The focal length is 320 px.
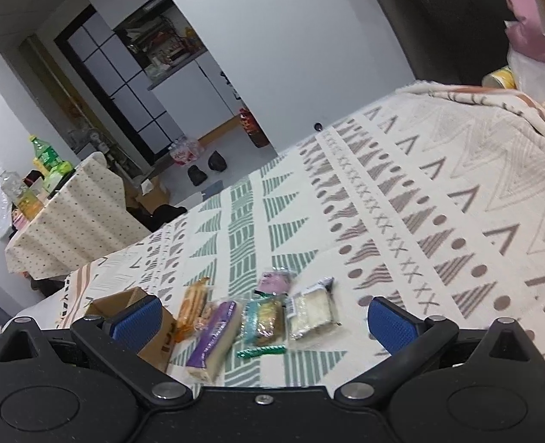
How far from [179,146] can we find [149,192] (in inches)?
25.82

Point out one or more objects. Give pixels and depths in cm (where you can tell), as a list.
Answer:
- small pink pack (277, 281): 41.2 cm
- open cardboard box (112, 305)
- purple bar (214, 335): 38.3 cm
- white pack (310, 309): 34.3 cm
- thin green stick (260, 350): 35.3 cm
- orange pack (191, 307): 46.2 cm

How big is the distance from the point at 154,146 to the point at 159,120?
1.053 feet

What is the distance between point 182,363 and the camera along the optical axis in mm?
410

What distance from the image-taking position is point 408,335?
93 millimetres

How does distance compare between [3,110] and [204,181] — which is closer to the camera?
[3,110]

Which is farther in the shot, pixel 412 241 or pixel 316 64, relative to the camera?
pixel 316 64

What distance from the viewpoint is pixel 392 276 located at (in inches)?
13.36

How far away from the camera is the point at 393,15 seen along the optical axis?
22.34 inches

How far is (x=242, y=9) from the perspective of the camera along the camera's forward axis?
49.91 inches

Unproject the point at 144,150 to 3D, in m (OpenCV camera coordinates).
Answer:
(-1.464, -0.818, 3.422)

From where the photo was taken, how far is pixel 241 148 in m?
2.310

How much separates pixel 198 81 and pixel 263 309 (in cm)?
263.6

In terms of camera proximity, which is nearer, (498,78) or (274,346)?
(274,346)

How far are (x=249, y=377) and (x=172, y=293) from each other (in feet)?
0.933

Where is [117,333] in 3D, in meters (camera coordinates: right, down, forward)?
(-0.049, 0.036, 0.090)

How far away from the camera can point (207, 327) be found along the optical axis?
0.412 metres

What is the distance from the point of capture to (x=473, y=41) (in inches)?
19.17
